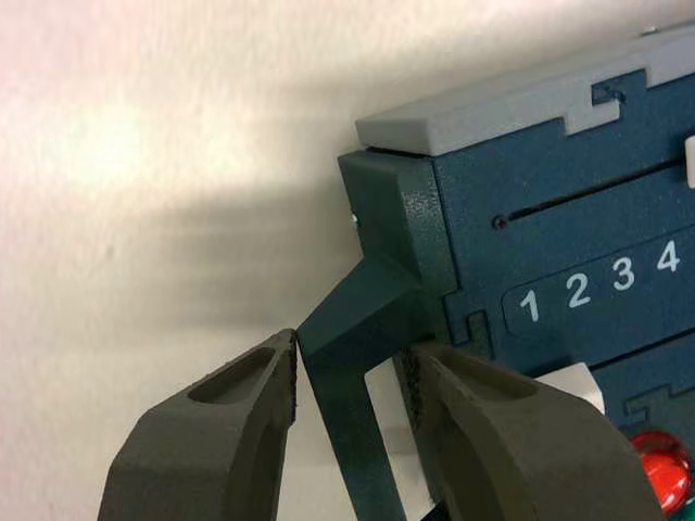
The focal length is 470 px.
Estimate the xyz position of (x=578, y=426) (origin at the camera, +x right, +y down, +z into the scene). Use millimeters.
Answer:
(38, 27, 79)

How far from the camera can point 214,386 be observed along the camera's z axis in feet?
0.307

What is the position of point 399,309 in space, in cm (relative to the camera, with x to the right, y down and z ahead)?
(1.4, 1.3, 12.8)

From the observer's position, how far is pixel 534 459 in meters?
0.073

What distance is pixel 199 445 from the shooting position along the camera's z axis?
0.072 meters

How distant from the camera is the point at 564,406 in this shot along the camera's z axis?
0.085 metres

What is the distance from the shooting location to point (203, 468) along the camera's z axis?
69 mm

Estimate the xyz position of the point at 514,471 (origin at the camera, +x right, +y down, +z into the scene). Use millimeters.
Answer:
(26, 33, 74)

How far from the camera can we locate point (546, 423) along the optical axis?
0.080 meters

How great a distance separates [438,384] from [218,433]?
0.054m

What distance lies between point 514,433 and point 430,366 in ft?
0.121

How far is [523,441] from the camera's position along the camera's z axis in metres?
0.076

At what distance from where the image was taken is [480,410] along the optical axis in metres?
0.087

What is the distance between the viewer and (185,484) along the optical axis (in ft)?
0.222
